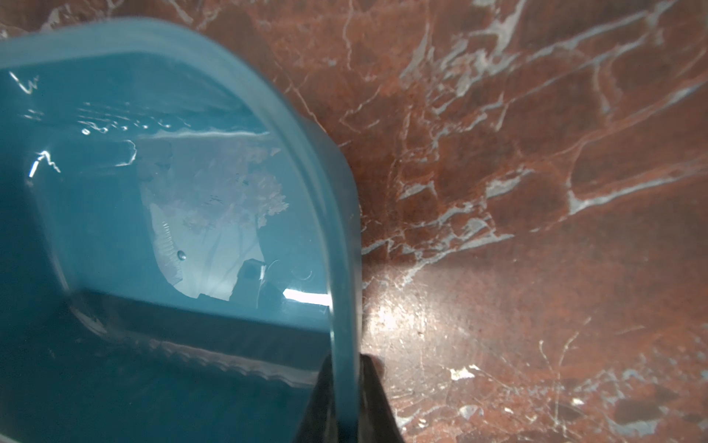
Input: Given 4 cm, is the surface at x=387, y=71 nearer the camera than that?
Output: no
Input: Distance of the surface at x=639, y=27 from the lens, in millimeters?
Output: 83 mm
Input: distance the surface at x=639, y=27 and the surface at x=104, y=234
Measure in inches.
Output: 10.8 in
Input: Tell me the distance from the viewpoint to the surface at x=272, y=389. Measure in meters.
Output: 0.146 m
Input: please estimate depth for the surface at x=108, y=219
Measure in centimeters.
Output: 15.7 cm
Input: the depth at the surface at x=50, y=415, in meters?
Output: 0.139 m
